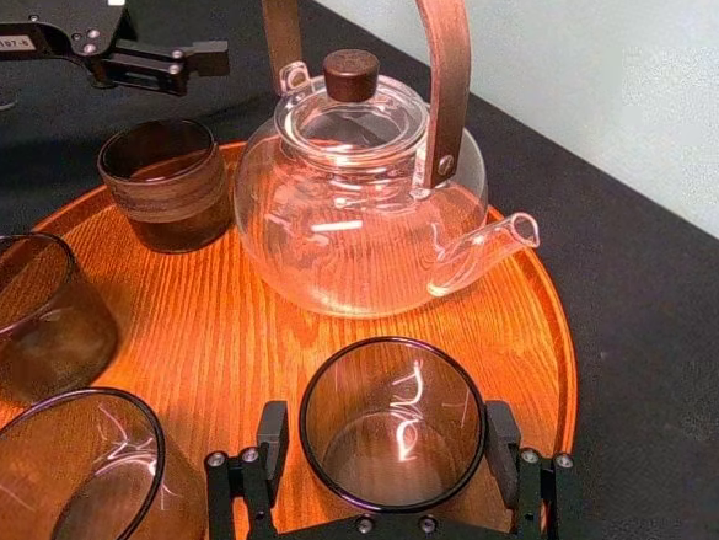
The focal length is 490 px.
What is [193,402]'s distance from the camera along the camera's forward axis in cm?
24.2

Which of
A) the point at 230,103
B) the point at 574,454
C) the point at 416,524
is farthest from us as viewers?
the point at 230,103

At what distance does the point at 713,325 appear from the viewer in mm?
264

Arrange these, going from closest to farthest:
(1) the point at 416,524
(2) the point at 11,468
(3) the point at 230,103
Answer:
1. (1) the point at 416,524
2. (2) the point at 11,468
3. (3) the point at 230,103

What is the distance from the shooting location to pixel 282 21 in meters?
0.252

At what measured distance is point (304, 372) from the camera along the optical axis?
0.826ft

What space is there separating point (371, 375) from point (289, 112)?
0.142 m

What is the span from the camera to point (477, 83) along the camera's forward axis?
0.448 metres

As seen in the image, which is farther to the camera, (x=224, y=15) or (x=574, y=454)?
(x=224, y=15)

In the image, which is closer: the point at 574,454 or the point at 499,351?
the point at 574,454

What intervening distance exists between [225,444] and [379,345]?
96 mm

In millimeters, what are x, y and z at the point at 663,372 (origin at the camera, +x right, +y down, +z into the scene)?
(157, 53, 245)

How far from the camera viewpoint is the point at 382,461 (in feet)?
0.649

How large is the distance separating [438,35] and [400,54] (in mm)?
382

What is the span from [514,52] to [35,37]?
13.27 inches

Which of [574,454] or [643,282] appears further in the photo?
[643,282]

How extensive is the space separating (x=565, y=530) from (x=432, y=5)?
0.171 meters

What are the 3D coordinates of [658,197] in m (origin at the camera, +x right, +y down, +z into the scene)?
(0.216, -0.052, 0.343)

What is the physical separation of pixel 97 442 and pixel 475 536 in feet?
0.537

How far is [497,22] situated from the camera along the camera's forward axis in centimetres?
40.0

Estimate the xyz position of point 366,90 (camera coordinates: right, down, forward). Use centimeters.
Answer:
(0.3, -8.4, 22.6)

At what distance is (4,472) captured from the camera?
0.565 ft

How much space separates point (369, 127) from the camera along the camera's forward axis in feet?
0.764
